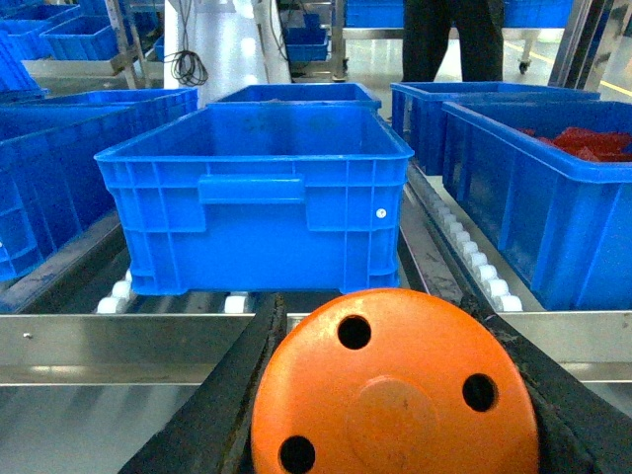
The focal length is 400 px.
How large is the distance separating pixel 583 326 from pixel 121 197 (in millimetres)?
499

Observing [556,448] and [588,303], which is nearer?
[556,448]

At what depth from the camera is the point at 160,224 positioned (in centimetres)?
41.6

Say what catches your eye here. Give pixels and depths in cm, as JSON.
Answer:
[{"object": "orange cap", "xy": [395, 380], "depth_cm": 6.5}, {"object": "bin", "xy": [538, 207], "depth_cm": 42.7}]

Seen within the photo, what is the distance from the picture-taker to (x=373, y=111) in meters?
0.74

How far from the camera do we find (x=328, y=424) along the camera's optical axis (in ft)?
0.21

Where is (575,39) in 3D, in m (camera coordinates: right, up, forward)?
(0.651, 0.527, 1.004)

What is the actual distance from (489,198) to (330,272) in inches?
11.57

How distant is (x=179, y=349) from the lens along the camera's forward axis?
0.44 meters

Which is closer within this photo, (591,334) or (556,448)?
(556,448)

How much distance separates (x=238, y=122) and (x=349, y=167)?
0.47 meters

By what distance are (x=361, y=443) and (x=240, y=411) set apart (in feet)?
0.07

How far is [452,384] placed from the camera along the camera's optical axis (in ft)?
0.21

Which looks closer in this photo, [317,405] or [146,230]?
[317,405]

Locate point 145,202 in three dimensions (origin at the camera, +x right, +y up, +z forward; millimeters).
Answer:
(-180, 44, 405)

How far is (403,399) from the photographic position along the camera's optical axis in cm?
6.4

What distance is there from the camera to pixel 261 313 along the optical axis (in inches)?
3.70

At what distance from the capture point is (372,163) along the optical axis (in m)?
0.38
